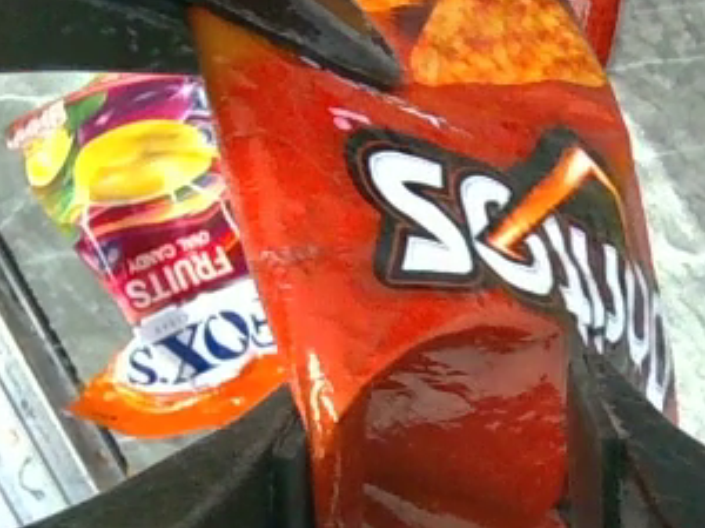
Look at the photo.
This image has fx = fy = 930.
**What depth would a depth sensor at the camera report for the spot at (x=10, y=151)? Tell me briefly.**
It's 43.5 cm away.

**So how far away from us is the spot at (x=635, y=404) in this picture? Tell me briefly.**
11.1 cm.

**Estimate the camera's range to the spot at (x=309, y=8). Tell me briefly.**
I'd say 15.5 cm.

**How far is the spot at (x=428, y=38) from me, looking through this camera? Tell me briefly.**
I'd estimate 19.1 cm.

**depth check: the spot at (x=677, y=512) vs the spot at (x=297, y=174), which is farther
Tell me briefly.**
The farther one is the spot at (x=297, y=174).

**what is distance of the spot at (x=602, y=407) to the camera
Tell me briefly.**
Approximately 11.2 cm.

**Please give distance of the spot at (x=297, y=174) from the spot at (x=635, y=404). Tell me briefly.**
Close to 5.9 cm.

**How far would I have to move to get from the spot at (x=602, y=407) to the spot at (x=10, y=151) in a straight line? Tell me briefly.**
It's about 37.6 cm.

